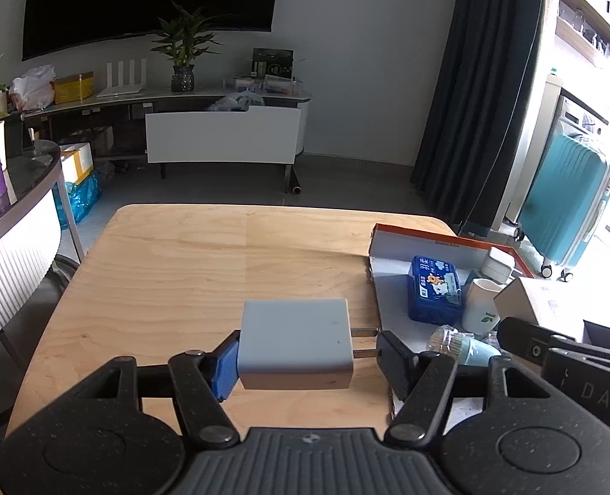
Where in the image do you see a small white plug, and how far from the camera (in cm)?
(497, 264), 36.2 cm

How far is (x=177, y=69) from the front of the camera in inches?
45.95

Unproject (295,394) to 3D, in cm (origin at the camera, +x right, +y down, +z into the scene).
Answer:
(-0.9, 12.4, 25.5)

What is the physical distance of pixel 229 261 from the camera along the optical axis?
1.295 feet

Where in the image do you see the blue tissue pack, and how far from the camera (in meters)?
(434, 288), 0.342 meters

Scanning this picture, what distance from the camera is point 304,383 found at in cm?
12.8

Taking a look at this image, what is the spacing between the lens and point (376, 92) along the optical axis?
152.1cm

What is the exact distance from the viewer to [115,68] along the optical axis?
1221 mm

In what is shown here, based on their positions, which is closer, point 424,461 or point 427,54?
point 424,461

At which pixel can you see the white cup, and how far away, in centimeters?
(481, 303), 30.7 centimeters

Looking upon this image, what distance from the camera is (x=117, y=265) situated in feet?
1.182

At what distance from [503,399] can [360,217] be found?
18.85 inches

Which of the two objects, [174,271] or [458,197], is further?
[458,197]

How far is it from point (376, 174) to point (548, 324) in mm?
1726

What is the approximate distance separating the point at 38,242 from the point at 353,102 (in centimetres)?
151.6

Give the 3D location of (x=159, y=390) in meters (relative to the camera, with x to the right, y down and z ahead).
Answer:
(-0.045, 0.044, 0.086)

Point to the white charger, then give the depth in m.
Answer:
(295,343), 0.130 m

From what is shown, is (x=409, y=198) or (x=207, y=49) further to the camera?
(x=409, y=198)

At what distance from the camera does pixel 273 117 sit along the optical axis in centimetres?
113.8

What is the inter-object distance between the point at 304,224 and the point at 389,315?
207mm

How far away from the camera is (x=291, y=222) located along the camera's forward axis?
1.618 ft

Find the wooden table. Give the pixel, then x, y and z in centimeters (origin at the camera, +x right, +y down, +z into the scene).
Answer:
[210,266], at (-11.5, 2.3, 38.2)
